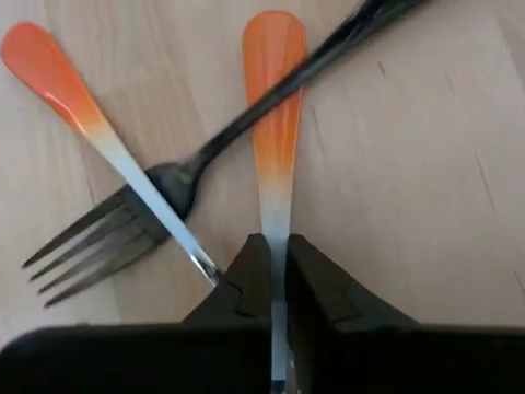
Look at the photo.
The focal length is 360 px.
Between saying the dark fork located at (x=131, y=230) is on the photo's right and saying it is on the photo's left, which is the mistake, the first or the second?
the first
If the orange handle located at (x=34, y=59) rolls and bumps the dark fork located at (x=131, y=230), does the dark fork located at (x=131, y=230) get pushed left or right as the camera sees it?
right
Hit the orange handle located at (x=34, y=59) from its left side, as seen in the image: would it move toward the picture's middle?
yes
